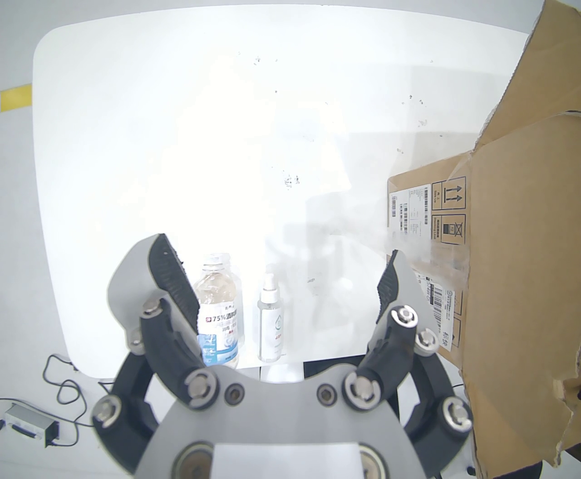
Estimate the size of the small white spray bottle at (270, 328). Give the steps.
Real span ~ 14.0 cm
Edge pixels: (269, 273), (271, 362)
Span in the image = sqrt((271 - 269)**2 + (362 - 273)**2) = 89 px
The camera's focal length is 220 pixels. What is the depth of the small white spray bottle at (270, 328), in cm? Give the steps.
Depth = focal length * real span / span in the image = 220 * 14.0 / 89 = 34.6 cm
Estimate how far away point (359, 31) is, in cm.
33.2
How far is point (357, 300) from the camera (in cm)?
37.8
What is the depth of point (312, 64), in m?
0.33
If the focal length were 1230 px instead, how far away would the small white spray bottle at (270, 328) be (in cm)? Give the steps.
Depth = focal length * real span / span in the image = 1230 * 14.0 / 89 = 193.5 cm
